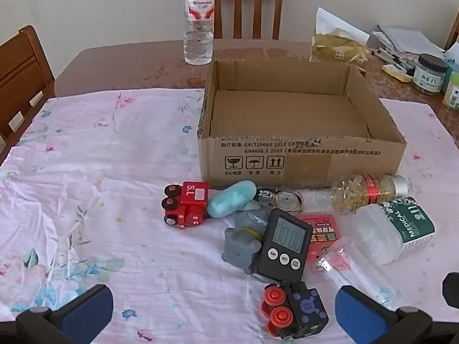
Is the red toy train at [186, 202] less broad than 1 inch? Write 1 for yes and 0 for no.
0
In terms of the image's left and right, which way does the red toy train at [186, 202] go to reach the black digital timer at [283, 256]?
right
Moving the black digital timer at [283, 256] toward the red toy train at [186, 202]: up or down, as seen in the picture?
up
